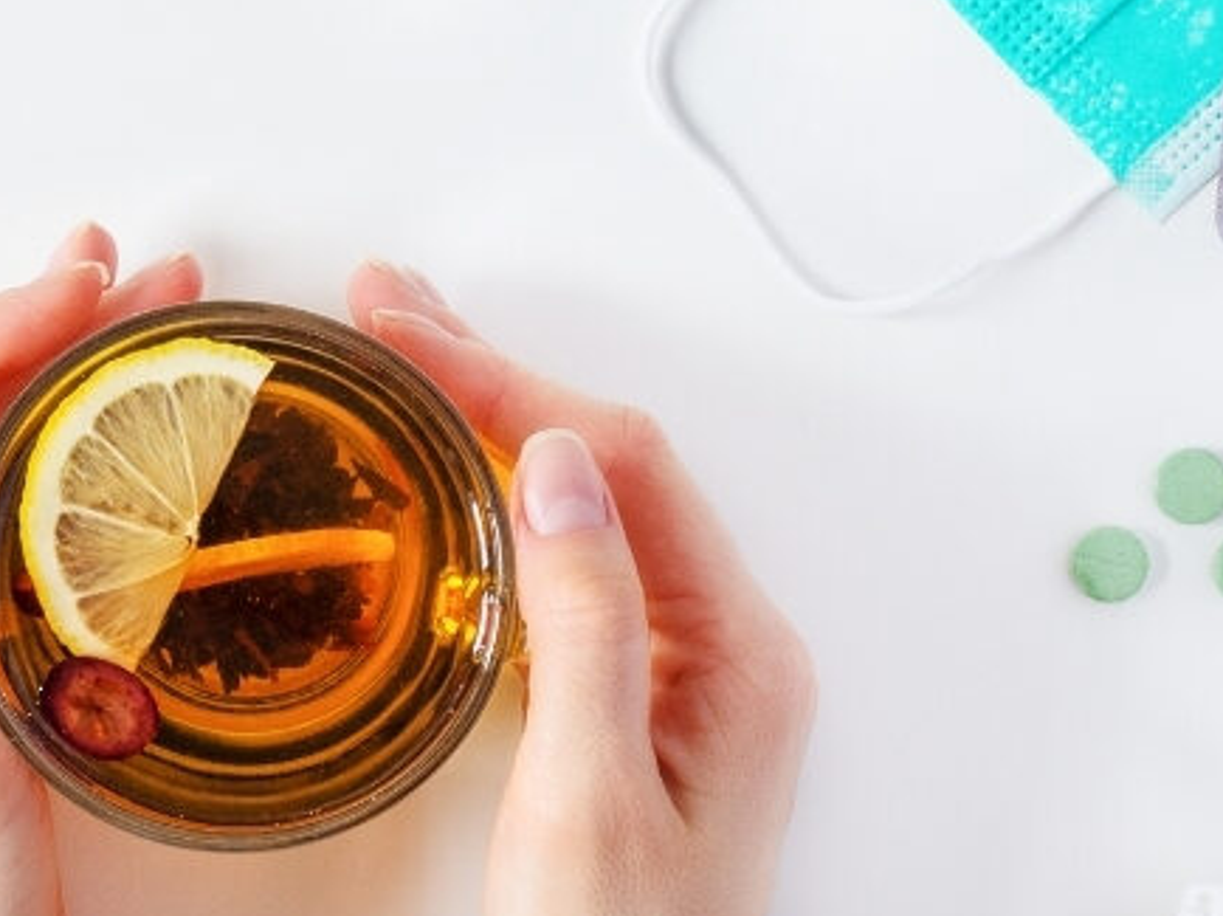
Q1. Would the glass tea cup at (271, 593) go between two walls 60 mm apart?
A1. No.

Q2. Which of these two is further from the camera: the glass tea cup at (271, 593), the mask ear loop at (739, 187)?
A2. My answer is the mask ear loop.

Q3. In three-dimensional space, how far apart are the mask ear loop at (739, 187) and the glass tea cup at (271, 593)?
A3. roughly 6.4 in

